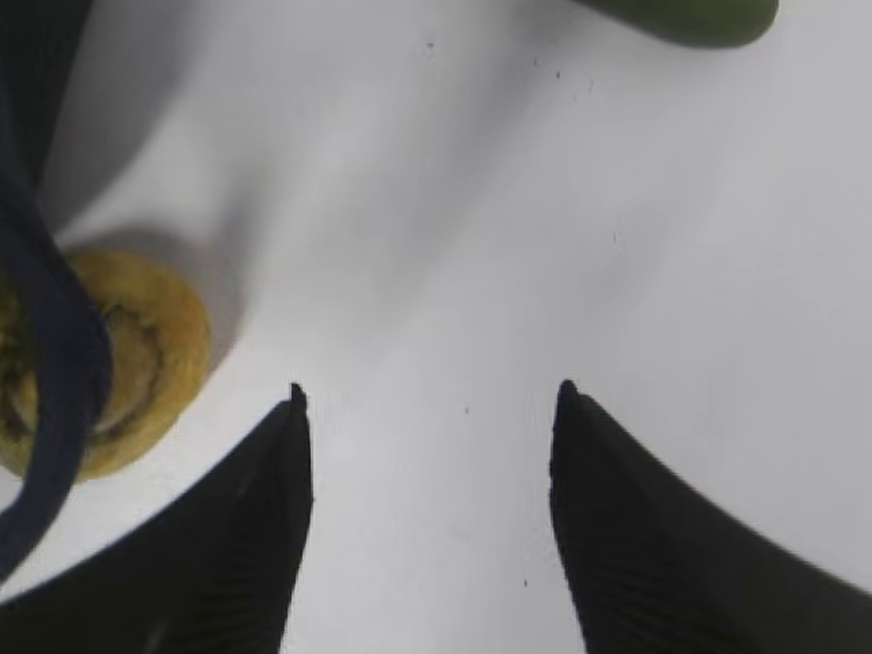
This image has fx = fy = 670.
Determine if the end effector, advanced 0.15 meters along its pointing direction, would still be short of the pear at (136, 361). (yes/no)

No.

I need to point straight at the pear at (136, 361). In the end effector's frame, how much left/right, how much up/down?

Left by 0.087 meters and down by 0.027 meters.

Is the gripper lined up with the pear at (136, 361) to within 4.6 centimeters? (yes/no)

No.

